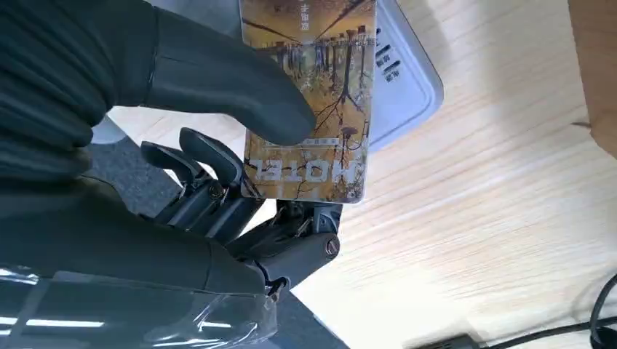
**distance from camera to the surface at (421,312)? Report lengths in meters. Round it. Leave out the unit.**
0.28

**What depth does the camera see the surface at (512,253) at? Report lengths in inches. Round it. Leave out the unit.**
9

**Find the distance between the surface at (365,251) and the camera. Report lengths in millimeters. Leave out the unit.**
241

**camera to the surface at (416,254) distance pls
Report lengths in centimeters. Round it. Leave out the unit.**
24

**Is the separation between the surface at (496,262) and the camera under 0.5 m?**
yes

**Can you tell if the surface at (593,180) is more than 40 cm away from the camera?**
no

